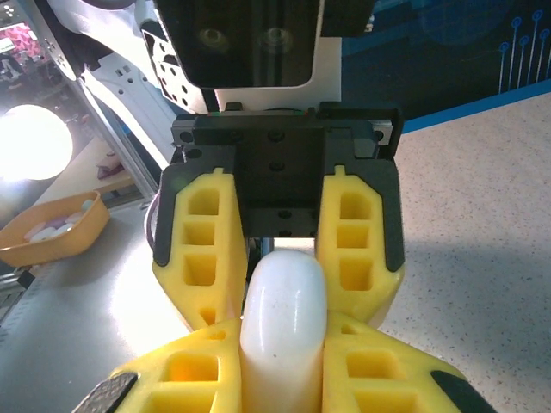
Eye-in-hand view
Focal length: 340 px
The spot at column 355, row 298 further away than the spot at column 112, row 294?
Answer: No
I'm trying to figure out if the spot at column 157, row 353 or the spot at column 95, row 193 is closer to the camera. Which?
Answer: The spot at column 157, row 353
At what distance from the camera does the case @ column 282, row 336 appear?
Answer: 7.2 centimeters
Depth reading at the spot at column 200, row 61?
Answer: 9.9 centimeters
Which of these two is further from the camera: the spot at column 306, row 151, the spot at column 172, row 354?
Answer: The spot at column 306, row 151
